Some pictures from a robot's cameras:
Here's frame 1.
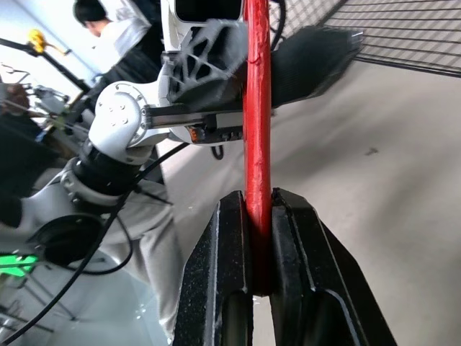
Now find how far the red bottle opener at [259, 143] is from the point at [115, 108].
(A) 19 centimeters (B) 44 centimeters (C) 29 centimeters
A
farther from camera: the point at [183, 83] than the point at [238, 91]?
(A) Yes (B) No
A
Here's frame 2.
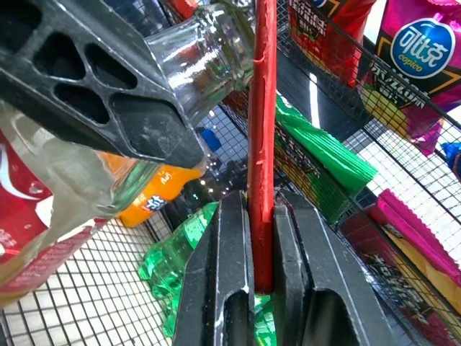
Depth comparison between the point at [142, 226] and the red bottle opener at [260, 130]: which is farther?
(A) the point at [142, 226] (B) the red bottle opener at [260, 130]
A
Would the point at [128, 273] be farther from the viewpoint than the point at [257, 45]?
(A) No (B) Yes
B
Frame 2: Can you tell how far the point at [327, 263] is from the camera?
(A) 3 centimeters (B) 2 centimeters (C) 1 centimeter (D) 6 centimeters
D
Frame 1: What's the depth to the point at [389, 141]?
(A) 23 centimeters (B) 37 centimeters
A
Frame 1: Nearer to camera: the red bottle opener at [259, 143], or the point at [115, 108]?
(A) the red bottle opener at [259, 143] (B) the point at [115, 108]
A
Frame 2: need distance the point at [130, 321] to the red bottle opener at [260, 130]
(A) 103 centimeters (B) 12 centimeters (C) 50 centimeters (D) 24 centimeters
D
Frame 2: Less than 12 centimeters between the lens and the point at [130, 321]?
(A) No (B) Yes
A
